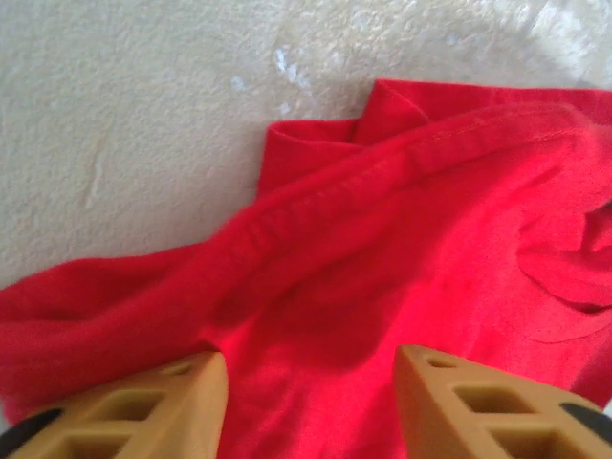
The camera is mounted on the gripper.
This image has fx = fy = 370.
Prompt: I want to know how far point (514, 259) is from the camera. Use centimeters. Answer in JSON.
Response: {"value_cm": 13.4}

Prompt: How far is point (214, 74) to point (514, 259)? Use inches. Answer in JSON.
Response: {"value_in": 4.7}

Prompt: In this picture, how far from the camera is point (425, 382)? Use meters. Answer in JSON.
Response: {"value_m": 0.071}

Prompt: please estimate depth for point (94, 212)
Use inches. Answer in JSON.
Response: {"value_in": 2.7}

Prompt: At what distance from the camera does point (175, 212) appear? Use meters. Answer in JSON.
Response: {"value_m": 0.078}

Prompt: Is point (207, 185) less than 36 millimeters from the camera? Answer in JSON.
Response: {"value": false}

